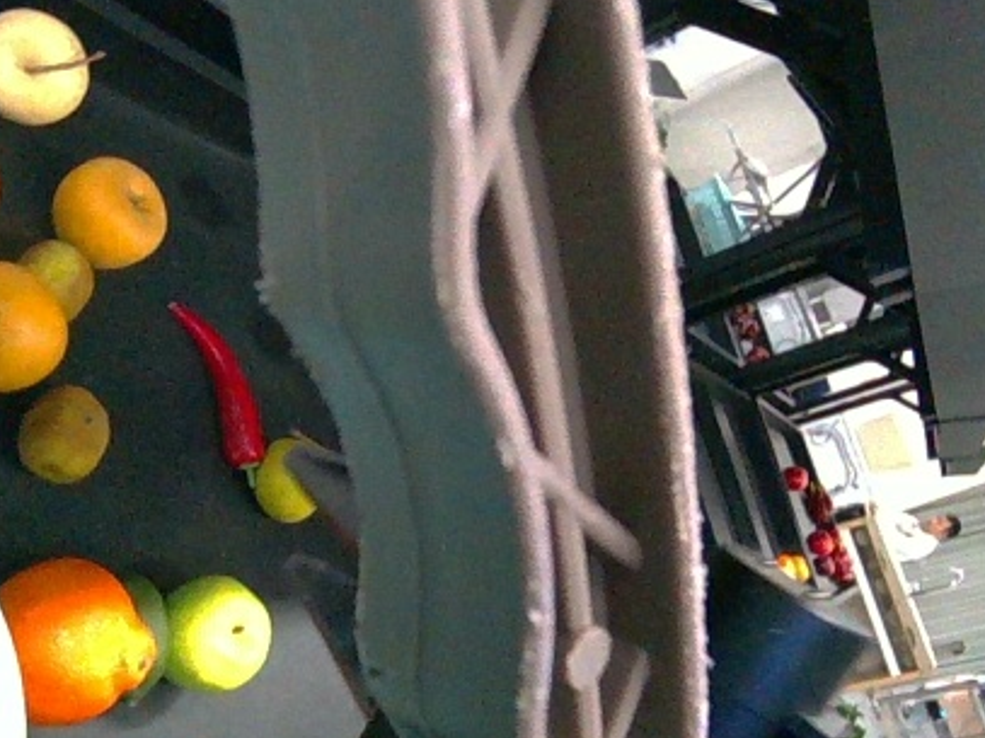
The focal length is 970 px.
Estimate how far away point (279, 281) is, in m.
0.07
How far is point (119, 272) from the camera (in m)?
0.76
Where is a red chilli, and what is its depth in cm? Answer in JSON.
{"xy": [243, 448], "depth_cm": 78.3}
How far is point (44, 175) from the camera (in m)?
0.72
